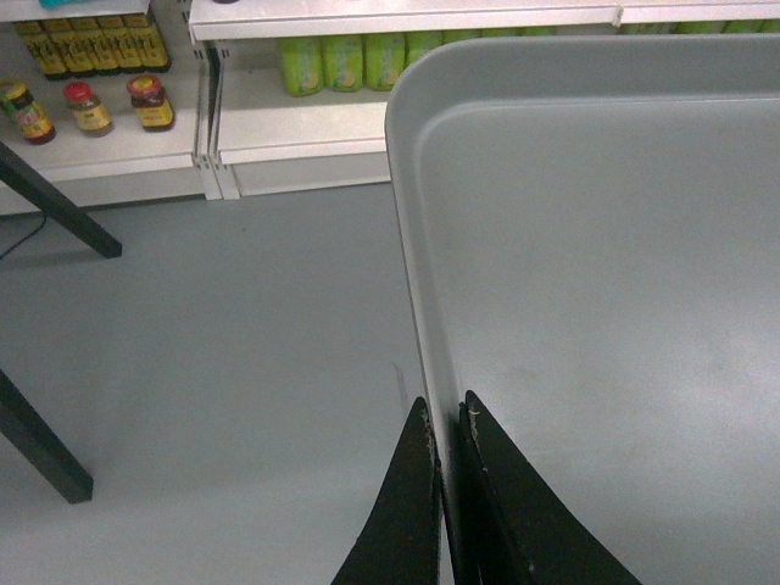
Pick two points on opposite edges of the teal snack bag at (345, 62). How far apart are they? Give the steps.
Actual size: about 9.4 cm
Opposite edges: (324, 62), (362, 62)
Size in pixels = 362 - 324 = 38 px
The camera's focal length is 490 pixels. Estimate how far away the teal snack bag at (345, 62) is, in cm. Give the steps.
Depth = focal length * actual size / size in pixels = 490 * 9.4 / 38 = 121.2 cm
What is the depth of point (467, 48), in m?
0.136
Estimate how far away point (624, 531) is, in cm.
9.4
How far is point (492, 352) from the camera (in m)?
0.111
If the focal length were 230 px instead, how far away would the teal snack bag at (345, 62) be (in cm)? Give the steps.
Depth = focal length * actual size / size in pixels = 230 * 9.4 / 38 = 56.9 cm
